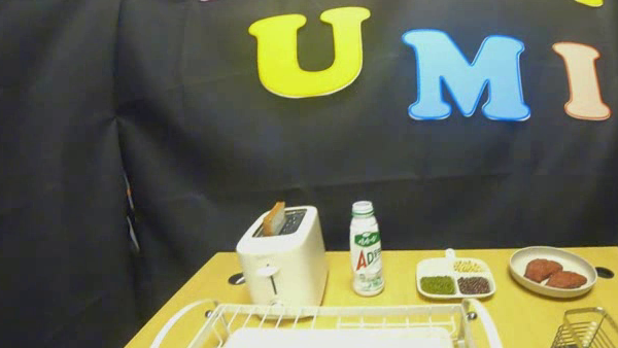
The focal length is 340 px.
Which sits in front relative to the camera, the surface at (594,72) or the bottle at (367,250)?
Looks like the bottle at (367,250).

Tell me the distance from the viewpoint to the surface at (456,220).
Roughly 85.0cm.

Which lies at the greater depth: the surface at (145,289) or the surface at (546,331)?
The surface at (145,289), by depth.

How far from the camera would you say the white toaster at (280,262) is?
Looks like 50.1cm.

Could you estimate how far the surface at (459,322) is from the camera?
The surface at (459,322) sits about 38.7cm away.

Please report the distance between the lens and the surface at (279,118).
Somewhere near 88.7cm.

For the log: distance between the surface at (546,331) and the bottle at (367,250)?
I get 34.3cm.

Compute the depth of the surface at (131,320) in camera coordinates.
The surface at (131,320) sits about 80.0cm away.

